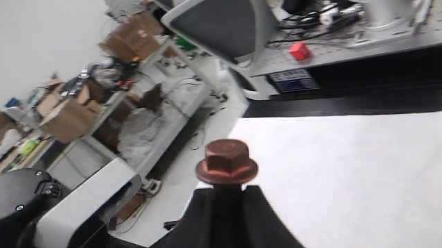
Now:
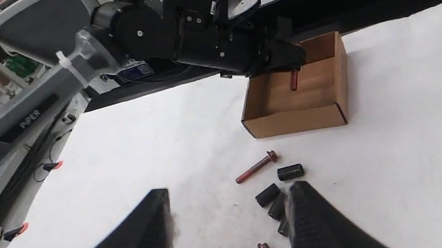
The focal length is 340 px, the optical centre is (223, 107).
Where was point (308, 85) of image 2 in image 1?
out of view
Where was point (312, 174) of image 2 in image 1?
out of view
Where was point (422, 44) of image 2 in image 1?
out of view
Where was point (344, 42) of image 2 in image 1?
out of view
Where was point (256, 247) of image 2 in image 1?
out of view
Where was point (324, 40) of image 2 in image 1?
out of view
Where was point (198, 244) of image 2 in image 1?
out of view
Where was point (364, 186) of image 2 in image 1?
out of view
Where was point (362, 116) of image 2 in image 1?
out of view
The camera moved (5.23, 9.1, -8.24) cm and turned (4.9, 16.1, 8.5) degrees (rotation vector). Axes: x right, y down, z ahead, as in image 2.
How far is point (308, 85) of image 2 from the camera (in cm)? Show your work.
Same point in image 1: out of view, so can't triangulate
Depth: about 56.4 cm
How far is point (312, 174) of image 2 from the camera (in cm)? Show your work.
Same point in image 1: out of view, so can't triangulate
Depth: about 46.1 cm
